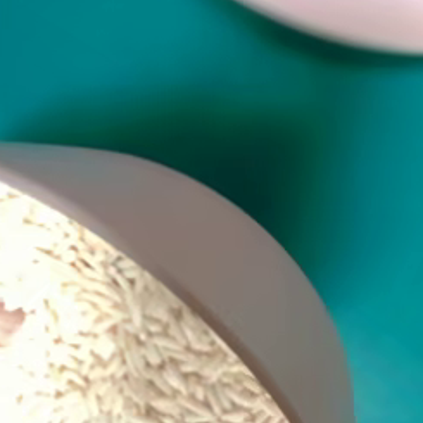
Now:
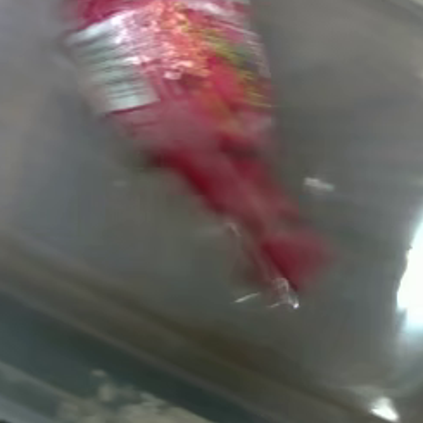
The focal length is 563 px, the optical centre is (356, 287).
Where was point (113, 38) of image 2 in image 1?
out of view
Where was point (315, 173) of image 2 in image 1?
out of view
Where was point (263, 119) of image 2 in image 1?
out of view
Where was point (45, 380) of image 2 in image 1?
out of view
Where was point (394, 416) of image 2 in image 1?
out of view
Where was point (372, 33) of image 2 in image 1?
out of view
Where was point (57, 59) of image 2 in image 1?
out of view
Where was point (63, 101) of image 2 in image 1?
out of view
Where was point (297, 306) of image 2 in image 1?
out of view
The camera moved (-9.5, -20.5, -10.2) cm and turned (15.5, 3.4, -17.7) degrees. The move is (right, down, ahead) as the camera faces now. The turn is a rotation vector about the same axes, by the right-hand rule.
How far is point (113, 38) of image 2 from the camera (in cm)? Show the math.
In image 1: out of view, so can't triangulate
Depth by eye ~ 21.0 cm
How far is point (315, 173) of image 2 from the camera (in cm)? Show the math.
In image 1: out of view, so can't triangulate
Depth by eye ~ 23.4 cm
